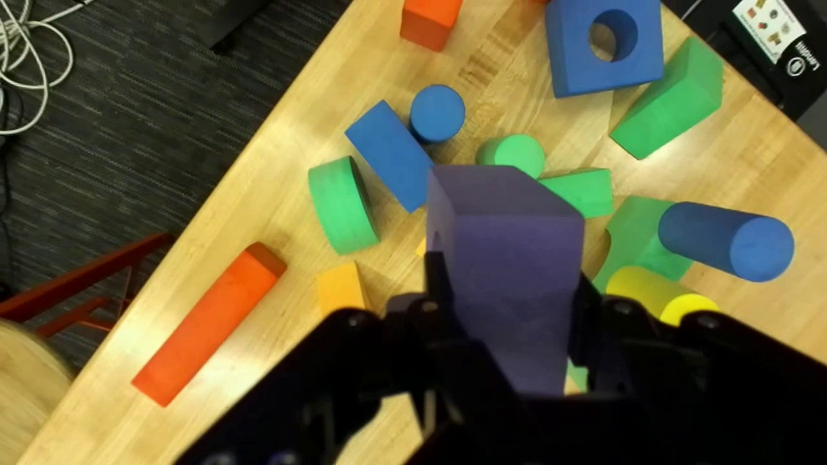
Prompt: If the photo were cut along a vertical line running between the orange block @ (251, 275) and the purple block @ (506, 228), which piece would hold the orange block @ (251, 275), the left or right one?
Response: Left.

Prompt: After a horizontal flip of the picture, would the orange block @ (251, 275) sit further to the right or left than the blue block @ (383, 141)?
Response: Right.

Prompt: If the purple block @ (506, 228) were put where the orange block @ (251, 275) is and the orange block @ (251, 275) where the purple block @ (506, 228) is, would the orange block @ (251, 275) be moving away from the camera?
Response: No.

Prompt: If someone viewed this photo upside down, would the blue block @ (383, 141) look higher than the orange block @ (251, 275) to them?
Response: No.

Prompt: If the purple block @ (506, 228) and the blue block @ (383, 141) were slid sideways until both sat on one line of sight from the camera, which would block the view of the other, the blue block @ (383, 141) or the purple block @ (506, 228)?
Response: The purple block.

